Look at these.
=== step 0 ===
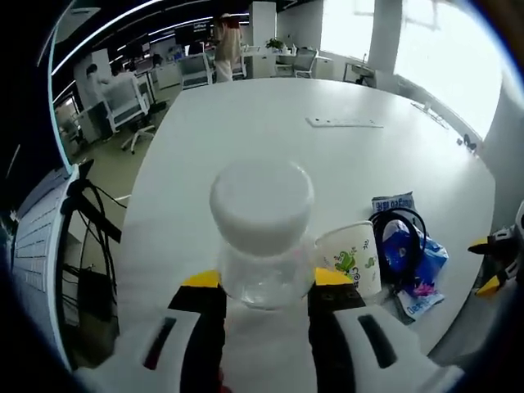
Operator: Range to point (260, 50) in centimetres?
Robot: Approx. 298.9 cm.
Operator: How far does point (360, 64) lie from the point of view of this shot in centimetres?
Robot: Approx. 218.2 cm.
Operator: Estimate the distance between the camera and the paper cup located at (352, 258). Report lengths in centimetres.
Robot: Approx. 15.0 cm.
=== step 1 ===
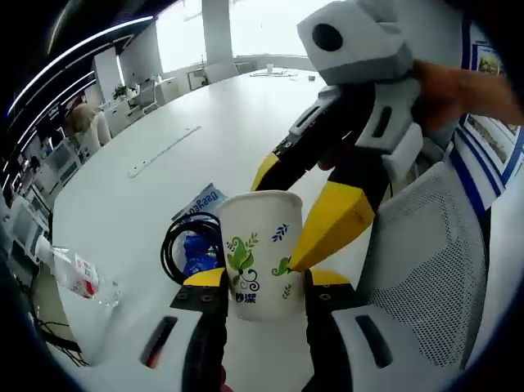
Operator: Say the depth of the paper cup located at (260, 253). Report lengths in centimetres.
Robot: Approx. 9.2 cm.
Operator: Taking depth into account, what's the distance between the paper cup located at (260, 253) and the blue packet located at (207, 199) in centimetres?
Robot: Approx. 22.1 cm.
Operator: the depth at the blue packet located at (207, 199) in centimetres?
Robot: Approx. 28.7 cm.
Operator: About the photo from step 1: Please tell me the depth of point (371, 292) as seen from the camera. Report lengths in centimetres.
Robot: Approx. 18.5 cm.
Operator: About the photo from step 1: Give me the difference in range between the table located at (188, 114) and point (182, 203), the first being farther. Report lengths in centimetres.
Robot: Approx. 34.0 cm.
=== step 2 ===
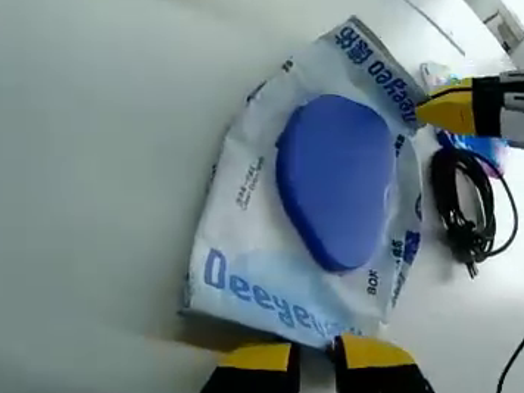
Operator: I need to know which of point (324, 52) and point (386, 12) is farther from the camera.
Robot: Point (386, 12).
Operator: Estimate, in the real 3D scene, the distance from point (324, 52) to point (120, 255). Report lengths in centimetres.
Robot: Approx. 16.9 cm.
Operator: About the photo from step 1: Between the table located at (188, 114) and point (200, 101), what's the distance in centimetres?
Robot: Approx. 19.5 cm.
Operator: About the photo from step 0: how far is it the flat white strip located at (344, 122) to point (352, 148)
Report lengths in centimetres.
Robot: Approx. 13.7 cm.
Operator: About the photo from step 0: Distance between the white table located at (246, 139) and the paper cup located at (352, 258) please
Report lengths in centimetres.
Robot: Approx. 32.4 cm.
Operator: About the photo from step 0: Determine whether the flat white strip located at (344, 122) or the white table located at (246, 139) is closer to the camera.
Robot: The white table.
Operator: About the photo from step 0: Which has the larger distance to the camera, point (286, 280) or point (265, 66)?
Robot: Point (265, 66).
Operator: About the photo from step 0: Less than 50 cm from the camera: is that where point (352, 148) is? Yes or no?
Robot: Yes.
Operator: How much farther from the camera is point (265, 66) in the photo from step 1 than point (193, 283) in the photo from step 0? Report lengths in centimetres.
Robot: 203.6 cm.
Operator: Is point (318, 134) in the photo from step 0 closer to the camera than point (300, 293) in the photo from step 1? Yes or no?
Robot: No.
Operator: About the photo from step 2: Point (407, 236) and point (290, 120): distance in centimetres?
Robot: Approx. 10.0 cm.
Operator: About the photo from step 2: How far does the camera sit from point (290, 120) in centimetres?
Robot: Approx. 15.5 cm.
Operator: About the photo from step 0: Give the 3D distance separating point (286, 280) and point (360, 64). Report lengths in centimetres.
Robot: Approx. 370.9 cm.
